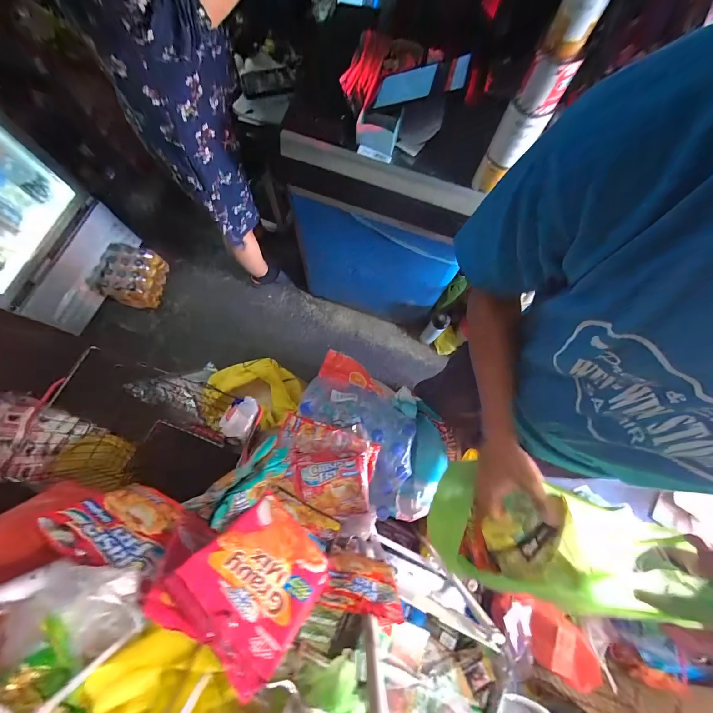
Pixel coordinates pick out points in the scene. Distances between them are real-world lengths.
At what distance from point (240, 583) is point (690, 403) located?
39.6 centimetres

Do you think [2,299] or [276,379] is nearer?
[276,379]

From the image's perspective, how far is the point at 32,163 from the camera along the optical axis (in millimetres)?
1145

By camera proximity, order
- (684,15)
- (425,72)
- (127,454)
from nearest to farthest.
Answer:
(684,15)
(425,72)
(127,454)

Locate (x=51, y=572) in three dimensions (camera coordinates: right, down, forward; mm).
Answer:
(-234, 165, 238)

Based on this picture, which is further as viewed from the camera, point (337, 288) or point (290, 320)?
point (290, 320)

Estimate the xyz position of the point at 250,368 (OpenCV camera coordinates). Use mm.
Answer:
(-312, 35, 915)

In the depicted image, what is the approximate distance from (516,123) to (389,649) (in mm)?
856

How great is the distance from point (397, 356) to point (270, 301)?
0.648 metres

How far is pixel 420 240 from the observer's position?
0.847 m

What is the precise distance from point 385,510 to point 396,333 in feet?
2.768

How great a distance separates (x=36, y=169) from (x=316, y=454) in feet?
4.936

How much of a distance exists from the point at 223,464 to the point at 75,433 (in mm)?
874

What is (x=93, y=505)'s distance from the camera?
315 mm

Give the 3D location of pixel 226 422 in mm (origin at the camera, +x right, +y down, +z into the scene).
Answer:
(-281, 142, 670)

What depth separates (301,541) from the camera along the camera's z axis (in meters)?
0.338

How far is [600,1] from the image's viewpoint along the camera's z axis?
39.3 cm

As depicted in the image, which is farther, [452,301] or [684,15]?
[452,301]

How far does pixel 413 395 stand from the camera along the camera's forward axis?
3.009 ft

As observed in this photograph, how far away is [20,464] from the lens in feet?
3.753

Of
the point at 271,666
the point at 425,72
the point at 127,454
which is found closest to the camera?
the point at 271,666

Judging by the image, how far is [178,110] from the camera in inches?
26.00

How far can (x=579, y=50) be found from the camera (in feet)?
1.439
